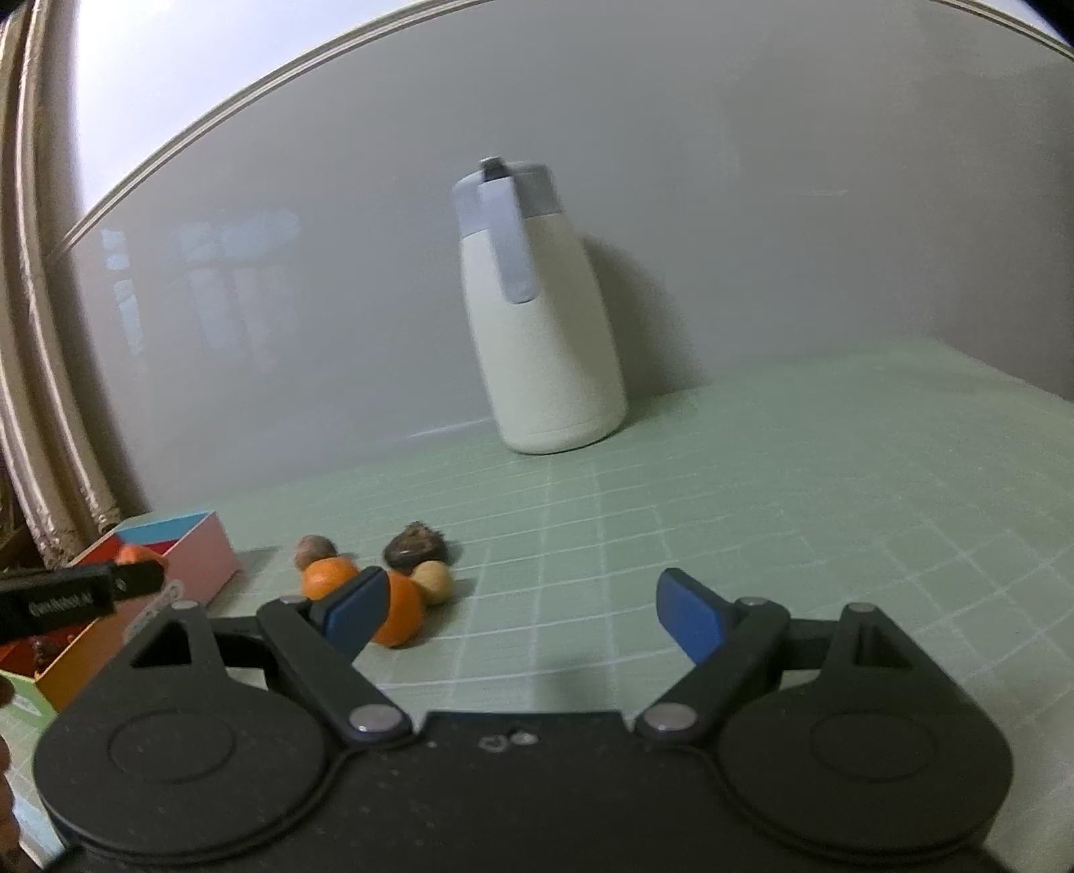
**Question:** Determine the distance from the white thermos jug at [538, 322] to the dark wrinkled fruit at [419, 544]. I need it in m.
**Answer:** 0.208 m.

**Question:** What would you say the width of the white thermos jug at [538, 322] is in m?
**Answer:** 0.119 m.

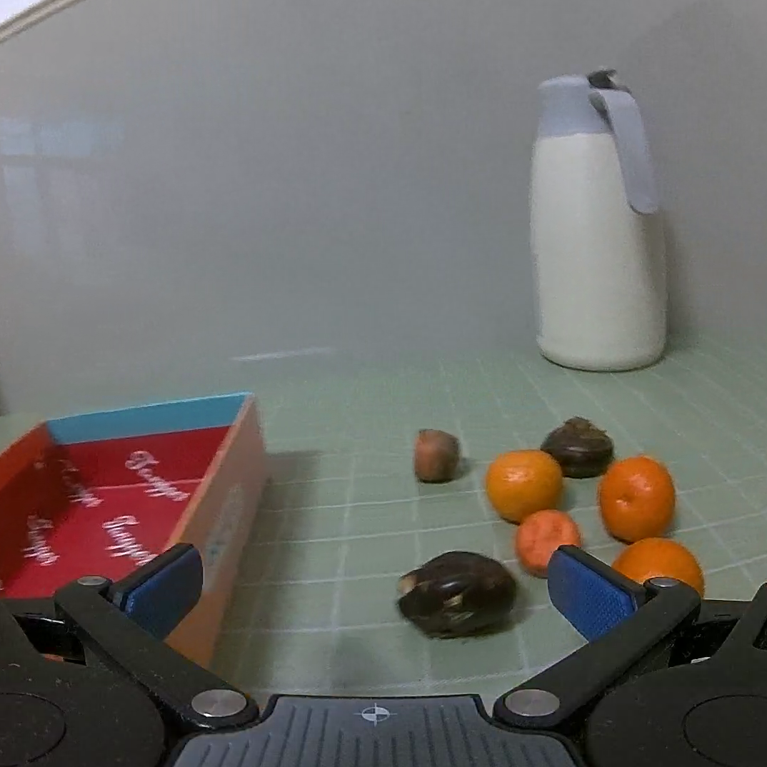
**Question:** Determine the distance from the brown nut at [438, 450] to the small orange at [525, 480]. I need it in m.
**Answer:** 0.066 m.

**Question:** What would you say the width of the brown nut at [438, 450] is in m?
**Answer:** 0.027 m.

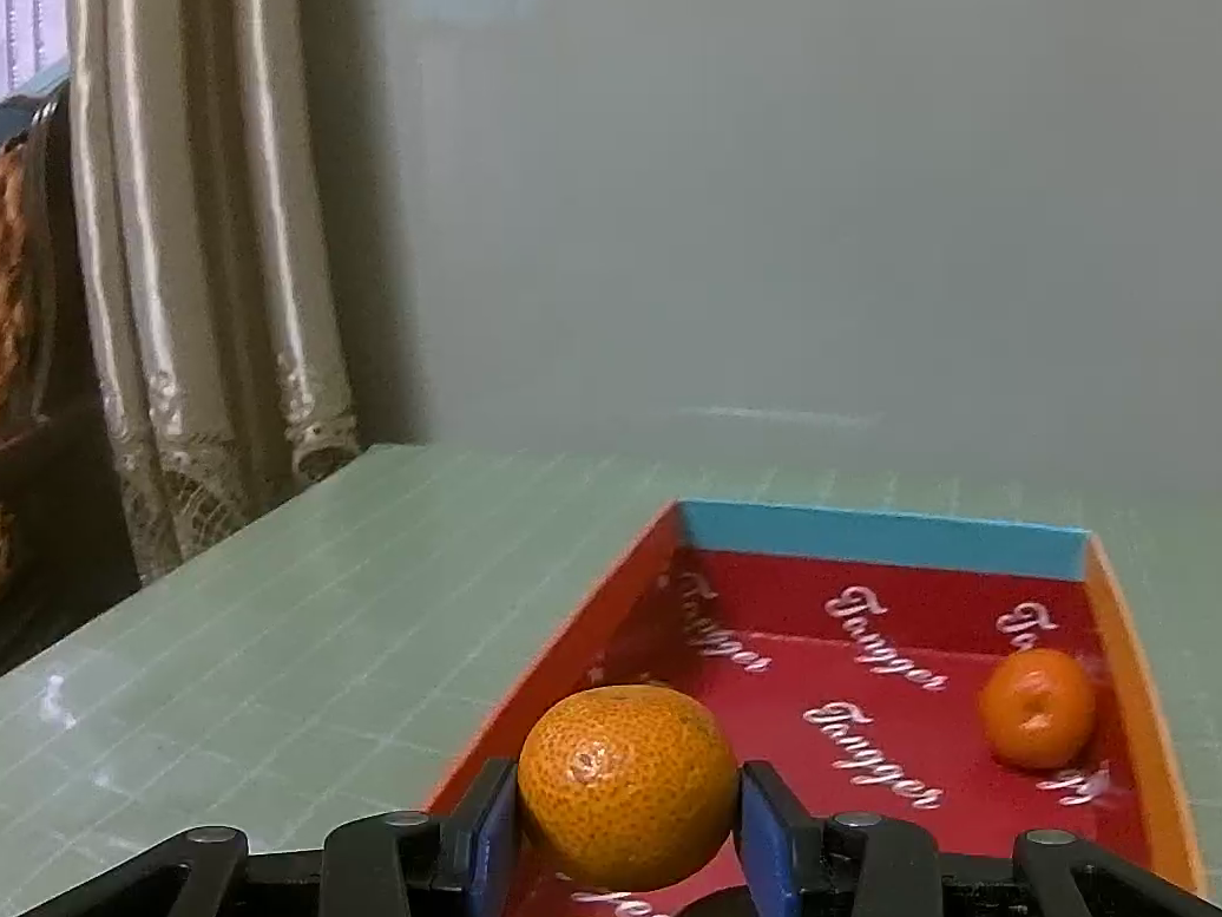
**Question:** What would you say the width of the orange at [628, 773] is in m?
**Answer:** 0.034 m.

